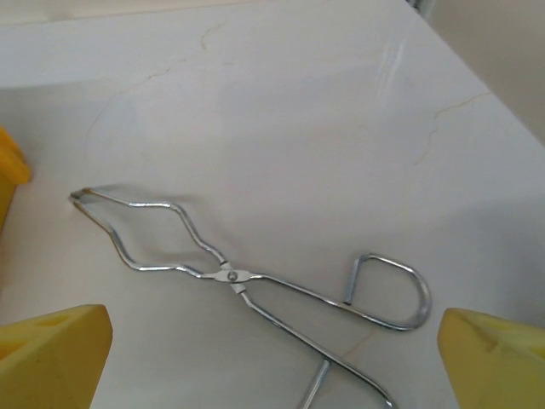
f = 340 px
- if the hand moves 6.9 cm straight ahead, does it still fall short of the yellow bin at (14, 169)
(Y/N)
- Y
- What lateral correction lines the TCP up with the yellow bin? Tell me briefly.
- 16.6 cm left or so.
